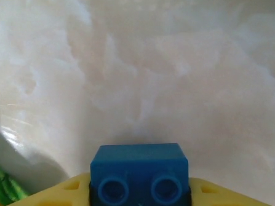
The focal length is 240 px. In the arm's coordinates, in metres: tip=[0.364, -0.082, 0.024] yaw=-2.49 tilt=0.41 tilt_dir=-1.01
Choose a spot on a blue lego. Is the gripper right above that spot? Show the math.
Blue lego: pixel (139, 188)
Going straight down, the gripper lands at: (142, 189)
Error right in the picture ≈ -0.002 m
Error up in the picture ≈ 0.006 m
Picture right, in the arm's axes = (cos(yaw), sin(yaw)) = (cos(-2.49), sin(-2.49)) = (-0.795, -0.606)
Picture up, in the arm's axes = (-sin(yaw), cos(yaw)) = (0.606, -0.795)
Move = error right × picture right + error up × picture up = -0.002 × (-0.795, -0.606) + 0.006 × (0.606, -0.795) = (0.005, -0.004) m
New position = tip + move = (0.364, -0.082) + (0.005, -0.004) = (0.369, -0.086) m
Distance to move = √(0.005² + (-0.004)²) = 0.006 m
Lined up (within 0.02 m)? 0.006 < 0.02, so yes
